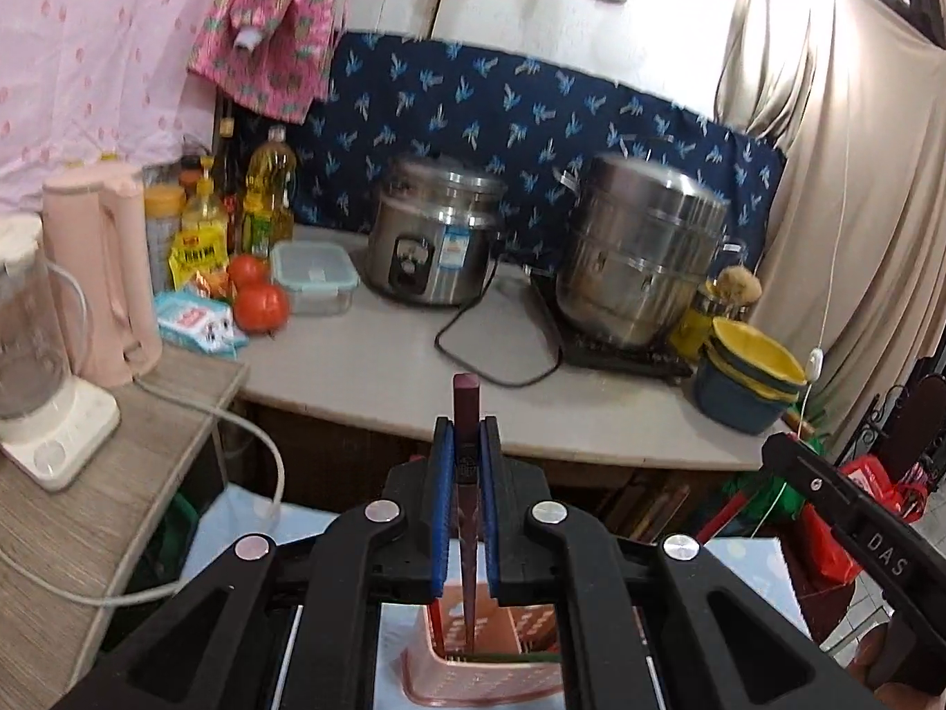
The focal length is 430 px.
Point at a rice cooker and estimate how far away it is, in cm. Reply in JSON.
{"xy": [434, 236], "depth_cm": 72.2}
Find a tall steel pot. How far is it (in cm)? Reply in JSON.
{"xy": [646, 257], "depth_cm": 65.3}
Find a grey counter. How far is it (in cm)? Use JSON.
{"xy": [396, 366], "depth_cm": 62.6}
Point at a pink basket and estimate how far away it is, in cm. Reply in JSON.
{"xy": [487, 675], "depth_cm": 20.1}
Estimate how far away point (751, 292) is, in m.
0.792
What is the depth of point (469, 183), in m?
0.715
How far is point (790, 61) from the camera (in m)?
0.730
